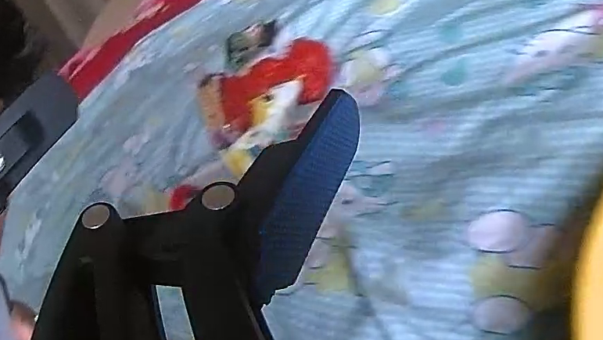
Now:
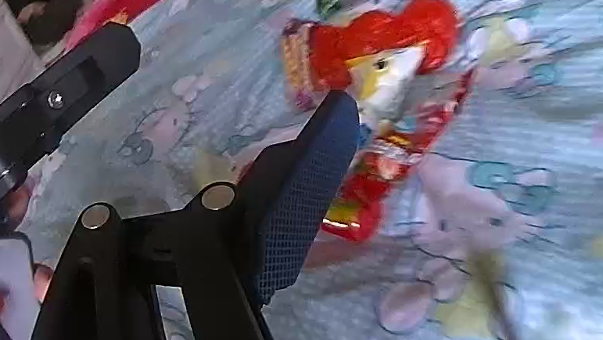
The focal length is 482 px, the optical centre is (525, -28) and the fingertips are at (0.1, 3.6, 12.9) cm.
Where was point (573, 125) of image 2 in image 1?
[408, 124]
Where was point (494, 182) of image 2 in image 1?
[352, 175]
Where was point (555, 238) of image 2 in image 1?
[392, 211]
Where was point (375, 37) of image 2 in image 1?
[269, 79]
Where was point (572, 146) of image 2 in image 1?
[409, 140]
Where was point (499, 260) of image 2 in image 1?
[347, 229]
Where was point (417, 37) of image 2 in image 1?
[298, 73]
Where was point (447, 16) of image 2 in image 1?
[321, 53]
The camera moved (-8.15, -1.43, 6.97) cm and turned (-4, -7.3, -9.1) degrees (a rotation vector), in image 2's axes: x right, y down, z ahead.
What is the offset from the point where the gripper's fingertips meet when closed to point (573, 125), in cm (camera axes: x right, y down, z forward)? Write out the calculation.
Same point in image 1: (408, 124)
Lens distortion: too large to triangulate
Depth ≈ 26.2 cm
Right of the camera ≈ 2.7 cm
Down from the camera ≈ 8.6 cm
Offset = (right, down, depth) - fingertips = (2.7, 8.6, 26.2) - (0.1, 3.6, 12.9) = (2.6, 5.0, 13.3) cm
Between the fingers? no
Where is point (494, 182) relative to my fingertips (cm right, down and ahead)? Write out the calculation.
Same point in image 1: (352, 175)
Lens distortion: too large to triangulate
Depth ≈ 24.2 cm
Right of the camera ≈ -1.7 cm
Down from the camera ≈ 11.3 cm
Offset = (right, down, depth) - fingertips = (-1.7, 11.3, 24.2) - (0.1, 3.6, 12.9) = (-1.8, 7.7, 11.3) cm
Between the fingers? no
